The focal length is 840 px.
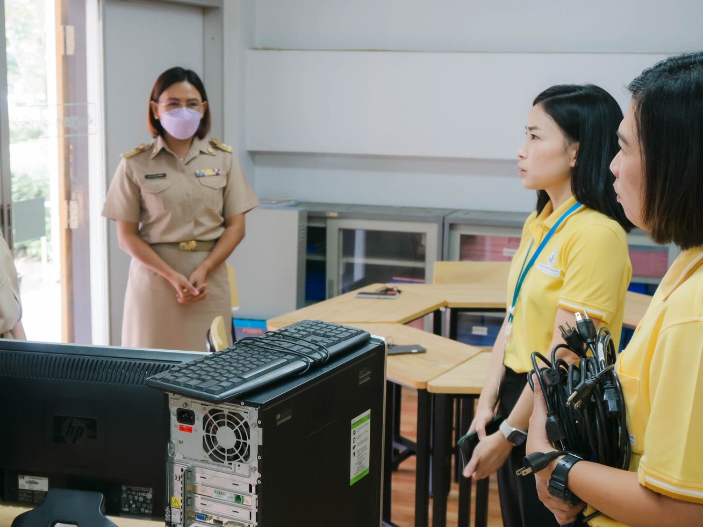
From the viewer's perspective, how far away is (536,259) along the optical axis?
6.50ft

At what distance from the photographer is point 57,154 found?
4.12 meters

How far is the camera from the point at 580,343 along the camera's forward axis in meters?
1.26

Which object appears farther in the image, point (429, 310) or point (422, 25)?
point (422, 25)

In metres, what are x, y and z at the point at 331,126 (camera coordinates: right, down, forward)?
(-0.12, -0.84, 5.21)

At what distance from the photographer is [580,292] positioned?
182 centimetres

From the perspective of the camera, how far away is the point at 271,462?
3.83 ft

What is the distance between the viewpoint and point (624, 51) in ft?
15.9

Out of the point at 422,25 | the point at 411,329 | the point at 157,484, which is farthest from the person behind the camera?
the point at 422,25

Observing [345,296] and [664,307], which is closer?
[664,307]

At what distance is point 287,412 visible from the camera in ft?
3.91

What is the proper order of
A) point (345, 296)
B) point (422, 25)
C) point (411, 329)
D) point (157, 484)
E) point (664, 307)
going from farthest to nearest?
point (422, 25)
point (345, 296)
point (411, 329)
point (157, 484)
point (664, 307)

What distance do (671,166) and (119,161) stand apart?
3852 millimetres

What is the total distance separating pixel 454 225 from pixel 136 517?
11.7 feet

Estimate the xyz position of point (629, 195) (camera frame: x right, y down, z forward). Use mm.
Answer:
(368, -90, 1140)

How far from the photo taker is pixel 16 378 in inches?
58.4

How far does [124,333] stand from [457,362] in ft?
5.19

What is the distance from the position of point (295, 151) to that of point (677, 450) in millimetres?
4495

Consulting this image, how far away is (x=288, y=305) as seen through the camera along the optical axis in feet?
16.7

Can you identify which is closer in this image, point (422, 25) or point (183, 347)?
point (183, 347)

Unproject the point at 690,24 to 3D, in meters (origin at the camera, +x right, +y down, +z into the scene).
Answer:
(1.86, -1.31, 4.76)

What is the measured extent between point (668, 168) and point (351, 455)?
0.67m

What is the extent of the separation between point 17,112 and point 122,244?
91 cm
